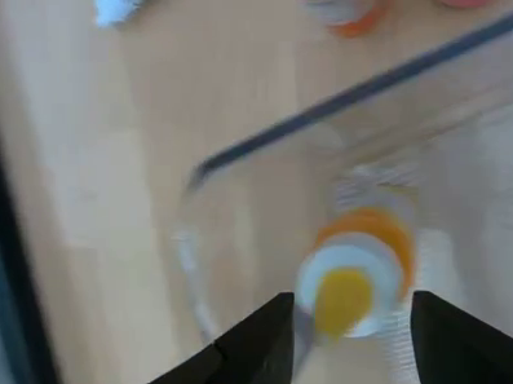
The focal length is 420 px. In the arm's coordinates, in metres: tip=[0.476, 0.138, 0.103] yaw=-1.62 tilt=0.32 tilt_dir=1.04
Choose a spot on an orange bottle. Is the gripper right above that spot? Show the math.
Orange bottle: at (357, 269)
Going straight down, the gripper lands at: (358, 310)
Gap right in the image ≈ -0.001 m
Gap up in the image ≈ 0.011 m
Image right, in the arm's axes = (cos(yaw), sin(yaw)) = (cos(-1.62), sin(-1.62)) = (-0.049, -0.999)
Image up, in the arm's axes = (-sin(yaw), cos(yaw)) = (0.999, -0.049)
Move = gap right * image right + gap up * image up = -0.001 * (-0.049, -0.999) + 0.011 * (0.999, -0.049) = (0.011, 0.000) m
Goal = tip + move = (0.476, 0.138) + (0.011, 0.000) = (0.487, 0.138) m
Length of the move = sqrt(0.011^2 + 0.000^2) = 0.011 m
Lined up (within 0.02 m)? 0.011 < 0.02, so yes
